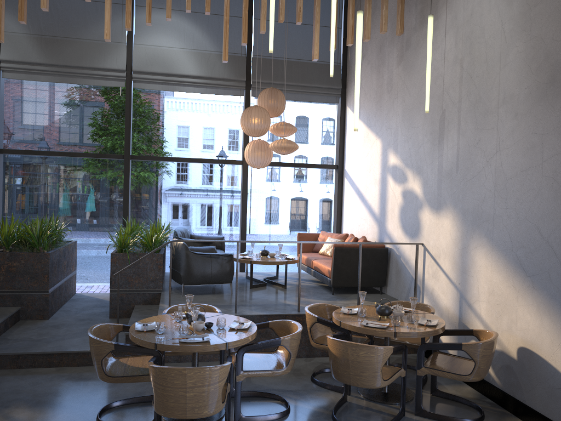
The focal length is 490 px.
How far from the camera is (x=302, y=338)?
5816 mm

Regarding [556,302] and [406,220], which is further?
[406,220]

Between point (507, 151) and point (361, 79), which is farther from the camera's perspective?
point (361, 79)

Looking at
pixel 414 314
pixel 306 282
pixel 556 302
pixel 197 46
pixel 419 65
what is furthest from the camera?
pixel 197 46

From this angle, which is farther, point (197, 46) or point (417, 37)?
point (197, 46)

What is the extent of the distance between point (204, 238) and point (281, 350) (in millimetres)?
4274

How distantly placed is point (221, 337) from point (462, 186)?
3.13m

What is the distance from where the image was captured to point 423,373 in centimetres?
432

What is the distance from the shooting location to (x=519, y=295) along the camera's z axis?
4.42 metres

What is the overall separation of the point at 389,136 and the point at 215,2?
4060mm

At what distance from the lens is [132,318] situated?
19.7 feet

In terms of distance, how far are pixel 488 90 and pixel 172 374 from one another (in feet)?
13.2

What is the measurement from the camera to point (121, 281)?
6.69m

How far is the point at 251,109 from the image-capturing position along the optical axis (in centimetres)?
732

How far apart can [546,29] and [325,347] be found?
3.54 meters

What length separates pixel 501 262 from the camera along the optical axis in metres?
4.68

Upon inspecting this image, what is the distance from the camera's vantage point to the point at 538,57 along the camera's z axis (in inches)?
168

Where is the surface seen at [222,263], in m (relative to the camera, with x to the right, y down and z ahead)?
(-0.80, 0.73, 6.69)

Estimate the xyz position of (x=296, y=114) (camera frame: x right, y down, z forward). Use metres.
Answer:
(0.88, -5.22, 26.52)

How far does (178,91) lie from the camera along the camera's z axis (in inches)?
338

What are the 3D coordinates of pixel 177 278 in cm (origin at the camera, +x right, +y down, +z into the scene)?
(-142, 94, 667)

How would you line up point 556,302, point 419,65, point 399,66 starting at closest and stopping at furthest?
point 556,302
point 419,65
point 399,66

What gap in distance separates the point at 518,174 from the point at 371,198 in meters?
3.47
